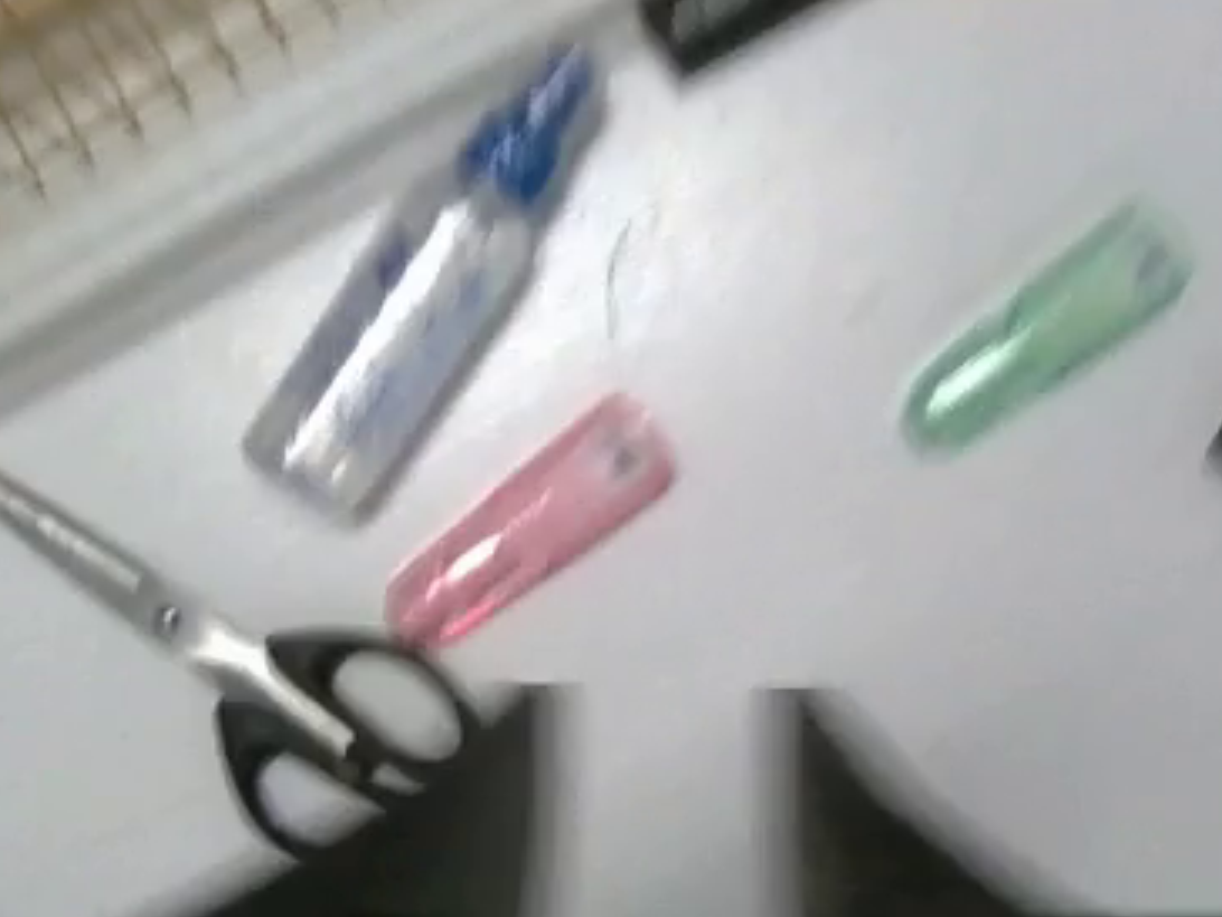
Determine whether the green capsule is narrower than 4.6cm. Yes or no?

yes

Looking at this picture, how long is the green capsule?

8.8cm

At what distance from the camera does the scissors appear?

34.5cm

